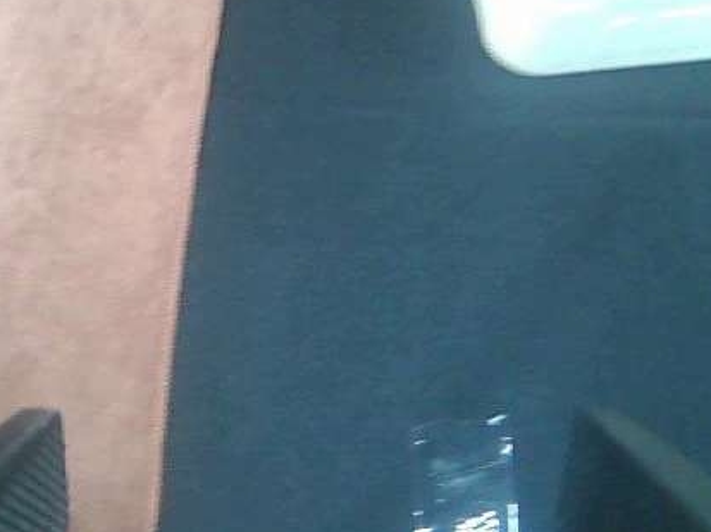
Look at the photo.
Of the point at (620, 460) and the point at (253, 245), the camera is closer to the point at (620, 460).
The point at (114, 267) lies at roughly 44 cm from the camera.
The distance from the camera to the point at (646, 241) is 46 cm.
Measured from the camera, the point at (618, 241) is 46 cm away.
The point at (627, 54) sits 49 cm from the camera.
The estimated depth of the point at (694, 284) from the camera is 45 cm.
